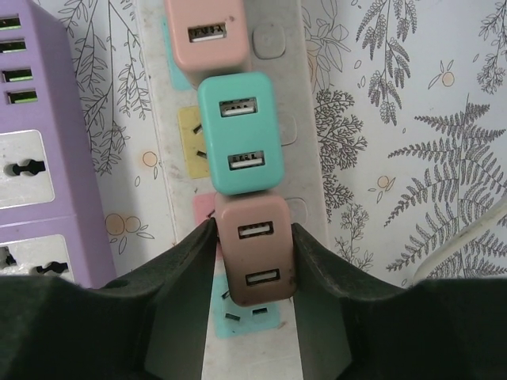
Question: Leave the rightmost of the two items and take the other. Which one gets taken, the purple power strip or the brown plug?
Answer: the purple power strip

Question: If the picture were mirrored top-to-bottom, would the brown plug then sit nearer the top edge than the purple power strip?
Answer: yes

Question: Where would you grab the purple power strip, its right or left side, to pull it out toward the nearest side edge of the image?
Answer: left

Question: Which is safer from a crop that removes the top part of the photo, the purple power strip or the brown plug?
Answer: the brown plug

